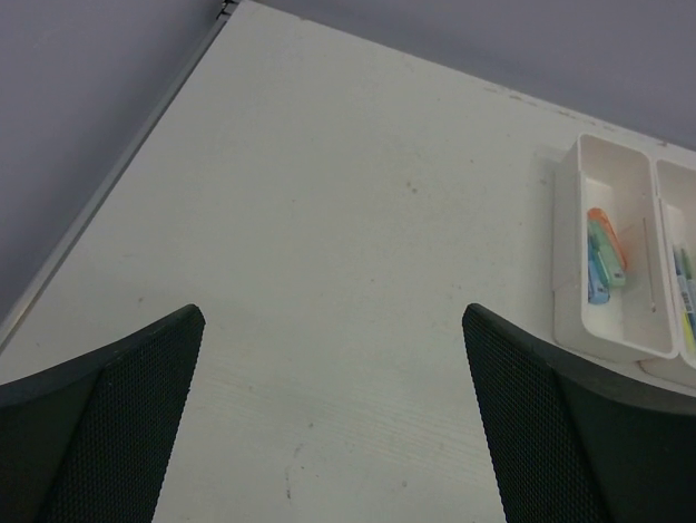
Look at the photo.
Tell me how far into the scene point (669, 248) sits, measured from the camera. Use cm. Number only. 45.7
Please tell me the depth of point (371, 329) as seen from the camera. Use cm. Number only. 42.2
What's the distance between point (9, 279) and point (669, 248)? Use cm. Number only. 65.8
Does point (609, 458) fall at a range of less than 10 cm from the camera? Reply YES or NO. YES
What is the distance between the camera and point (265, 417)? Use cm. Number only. 36.9
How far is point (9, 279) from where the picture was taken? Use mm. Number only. 394
